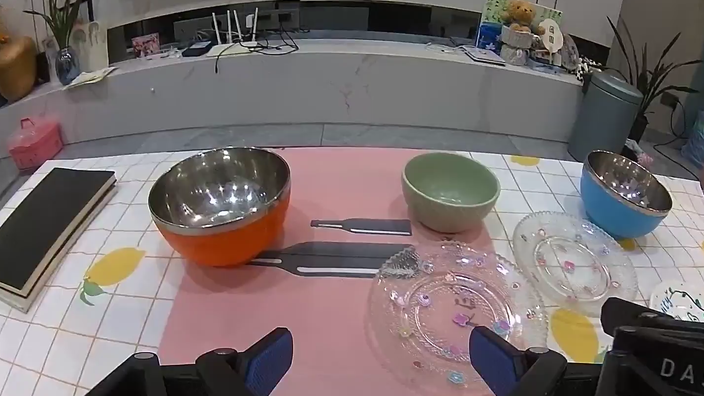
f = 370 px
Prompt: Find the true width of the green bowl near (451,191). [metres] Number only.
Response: 0.098

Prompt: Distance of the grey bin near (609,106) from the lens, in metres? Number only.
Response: 1.217

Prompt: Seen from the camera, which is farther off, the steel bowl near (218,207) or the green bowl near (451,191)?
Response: green bowl

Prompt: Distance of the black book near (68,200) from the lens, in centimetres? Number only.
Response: 34.0

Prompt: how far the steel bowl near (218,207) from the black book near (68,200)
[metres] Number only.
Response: 0.236

